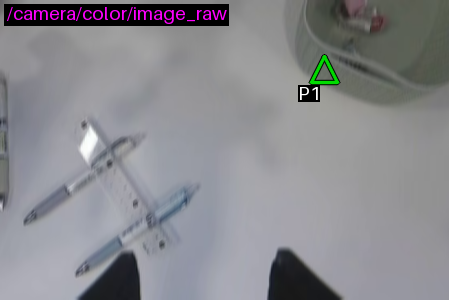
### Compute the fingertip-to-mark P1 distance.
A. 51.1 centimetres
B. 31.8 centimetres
B. 31.8 centimetres

